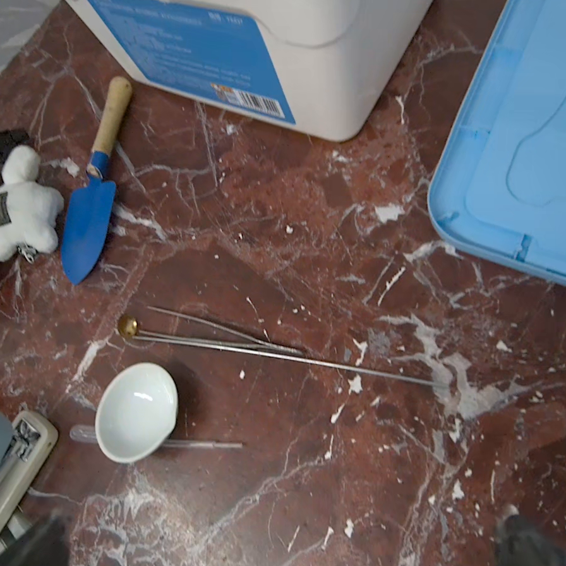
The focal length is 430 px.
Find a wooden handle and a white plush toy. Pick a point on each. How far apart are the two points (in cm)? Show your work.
Wooden handle: pixel (121, 88), depth ~ 44.3 cm
White plush toy: pixel (20, 209), depth ~ 39.4 cm
Difference in the image plane ~ 14.7 cm
Depth difference = 44.3 - 39.4 = 4.9 cm
Distance = sqrt(difference in the image plane**2 + depth difference**2) = sqrt(14.7**2 + 4.9**2) = 15.5 cm
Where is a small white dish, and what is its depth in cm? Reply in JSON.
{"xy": [138, 406], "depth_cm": 31.9}
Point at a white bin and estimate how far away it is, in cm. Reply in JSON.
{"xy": [260, 11], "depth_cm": 25.0}
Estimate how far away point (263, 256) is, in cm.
34.5
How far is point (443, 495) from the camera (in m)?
0.25
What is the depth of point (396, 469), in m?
0.27
